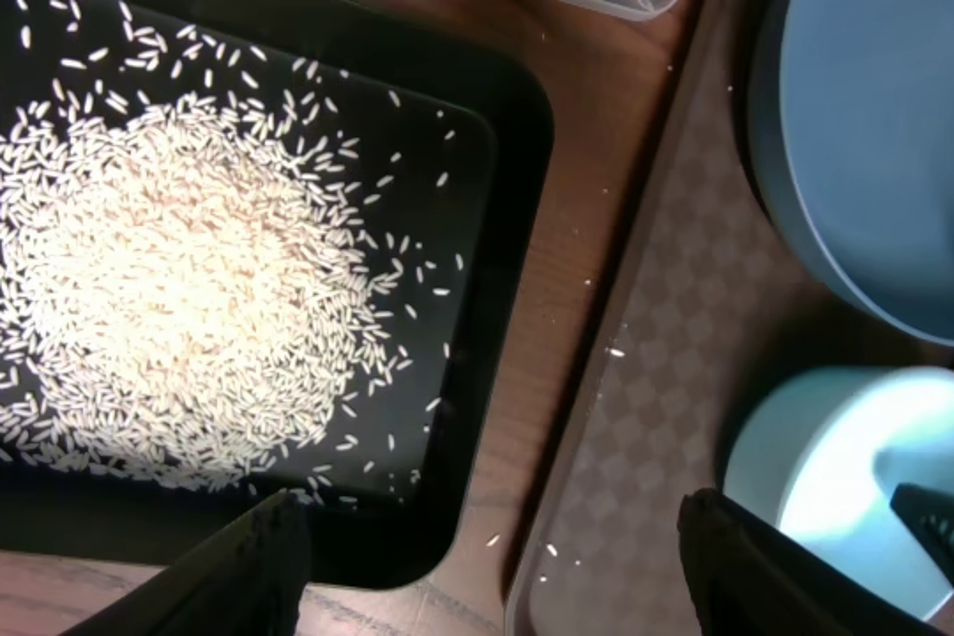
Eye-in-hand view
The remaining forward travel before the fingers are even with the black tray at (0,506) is 7 centimetres.
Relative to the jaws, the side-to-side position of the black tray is 17 centimetres left.
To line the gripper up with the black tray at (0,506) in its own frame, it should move 17 centimetres left and 7 centimetres down.
